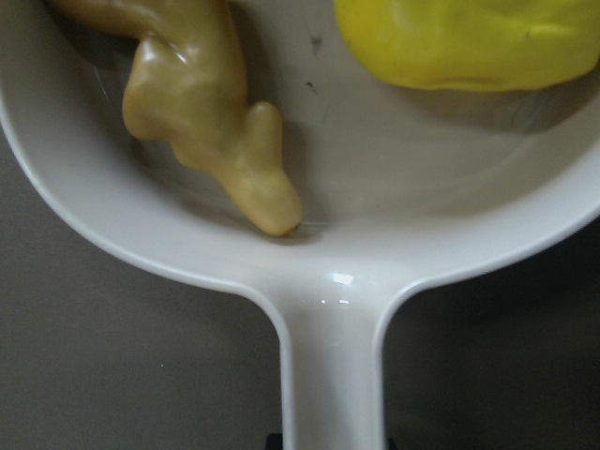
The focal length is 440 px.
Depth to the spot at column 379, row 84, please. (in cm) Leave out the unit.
17.6
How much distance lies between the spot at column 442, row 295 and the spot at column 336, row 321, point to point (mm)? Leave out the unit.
72
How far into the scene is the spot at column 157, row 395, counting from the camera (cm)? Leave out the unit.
20.1
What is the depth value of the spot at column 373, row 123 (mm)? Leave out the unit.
178
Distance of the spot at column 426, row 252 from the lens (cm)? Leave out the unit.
14.9
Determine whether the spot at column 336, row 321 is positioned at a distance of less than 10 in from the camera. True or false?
true
